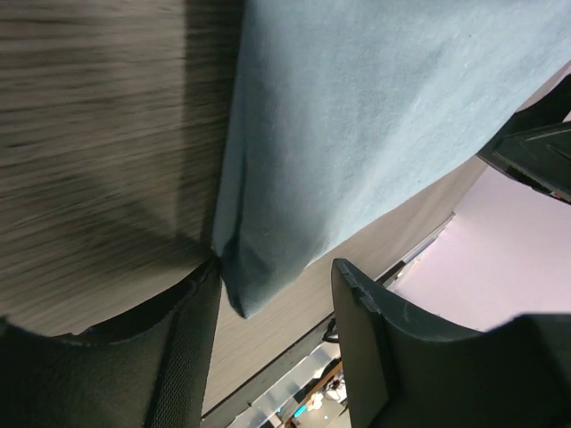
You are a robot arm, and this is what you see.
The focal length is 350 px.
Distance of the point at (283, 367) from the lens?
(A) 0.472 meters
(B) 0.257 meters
(A)
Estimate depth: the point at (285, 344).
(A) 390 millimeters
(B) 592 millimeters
(A)
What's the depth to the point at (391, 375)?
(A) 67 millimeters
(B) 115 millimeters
(A)
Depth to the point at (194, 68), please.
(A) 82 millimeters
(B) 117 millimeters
(A)
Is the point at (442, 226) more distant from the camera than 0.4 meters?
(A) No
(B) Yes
(B)
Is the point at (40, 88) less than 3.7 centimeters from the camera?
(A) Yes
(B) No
(B)
